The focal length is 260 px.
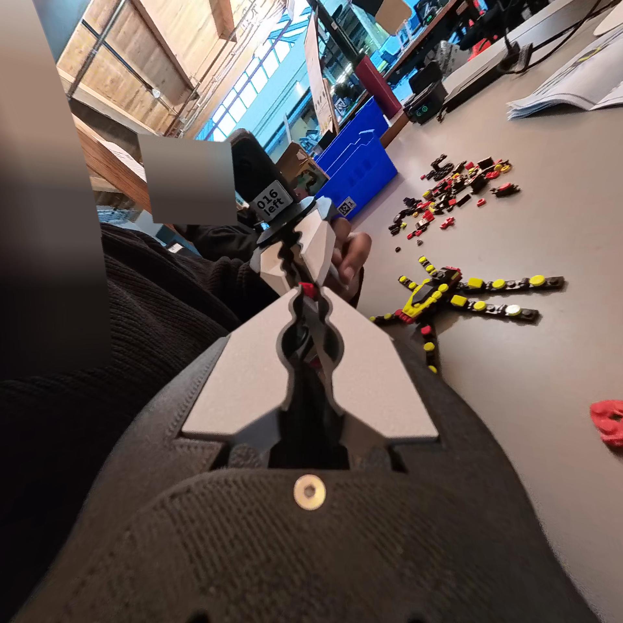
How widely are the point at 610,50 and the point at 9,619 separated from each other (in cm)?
61.1

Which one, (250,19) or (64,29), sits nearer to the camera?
(64,29)

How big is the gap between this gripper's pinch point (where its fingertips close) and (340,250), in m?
0.083

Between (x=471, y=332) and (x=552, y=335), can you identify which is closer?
(x=552, y=335)

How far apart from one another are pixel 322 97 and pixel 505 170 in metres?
1.260

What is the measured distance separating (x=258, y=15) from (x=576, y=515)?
726.5cm

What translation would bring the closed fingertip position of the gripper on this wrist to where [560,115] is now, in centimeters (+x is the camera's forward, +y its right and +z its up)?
(12.8, 26.8, 19.6)

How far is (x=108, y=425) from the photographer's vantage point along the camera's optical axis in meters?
0.192

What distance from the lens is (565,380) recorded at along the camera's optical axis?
0.141 m

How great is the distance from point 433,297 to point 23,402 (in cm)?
30.1

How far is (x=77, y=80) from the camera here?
8.763ft

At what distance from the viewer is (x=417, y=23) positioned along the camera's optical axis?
323.7cm

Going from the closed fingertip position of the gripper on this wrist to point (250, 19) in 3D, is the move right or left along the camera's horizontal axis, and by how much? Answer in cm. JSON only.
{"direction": "left", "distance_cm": 109.8}

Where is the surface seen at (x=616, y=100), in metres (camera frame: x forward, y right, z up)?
(0.230, 0.269, 0.186)

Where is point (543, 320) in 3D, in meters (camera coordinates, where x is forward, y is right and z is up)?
(0.168, 0.149, -0.006)

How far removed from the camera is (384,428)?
0.065 m

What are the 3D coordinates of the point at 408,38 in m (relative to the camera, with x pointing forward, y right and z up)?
(2.167, 0.806, 2.263)

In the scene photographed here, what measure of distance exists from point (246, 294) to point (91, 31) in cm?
420.6

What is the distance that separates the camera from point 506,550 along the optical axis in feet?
0.141

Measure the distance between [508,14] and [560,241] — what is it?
2675mm

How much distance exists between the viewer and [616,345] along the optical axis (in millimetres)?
134

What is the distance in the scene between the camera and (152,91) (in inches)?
160.57

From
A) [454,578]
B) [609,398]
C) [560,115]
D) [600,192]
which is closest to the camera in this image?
[454,578]

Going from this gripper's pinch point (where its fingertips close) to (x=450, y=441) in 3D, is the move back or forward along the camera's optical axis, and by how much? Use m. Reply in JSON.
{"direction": "back", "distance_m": 0.090}

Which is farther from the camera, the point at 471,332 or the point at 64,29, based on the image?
the point at 64,29

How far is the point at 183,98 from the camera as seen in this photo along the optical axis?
15.935 feet

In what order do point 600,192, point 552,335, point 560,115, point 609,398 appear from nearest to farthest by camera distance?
point 609,398
point 552,335
point 600,192
point 560,115
